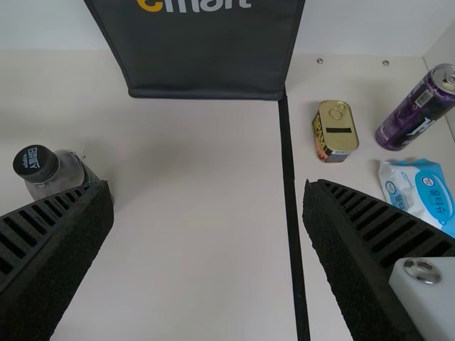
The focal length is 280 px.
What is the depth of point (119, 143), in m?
0.50
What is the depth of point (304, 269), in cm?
41.2
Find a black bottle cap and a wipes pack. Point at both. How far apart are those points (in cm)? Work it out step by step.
Black bottle cap: pixel (35, 163), depth ≈ 29.4 cm
Wipes pack: pixel (414, 187), depth ≈ 41.2 cm
Offset across the image ≈ 48.3 cm
Depth offset = 41.2 - 29.4 = 11.8 cm
Straight-line distance = √(offset across the image² + depth offset²) = √(48.3² + 11.8²) = 49.7 cm
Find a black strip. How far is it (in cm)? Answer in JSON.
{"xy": [285, 128], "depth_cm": 51.6}
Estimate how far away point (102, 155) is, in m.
0.49
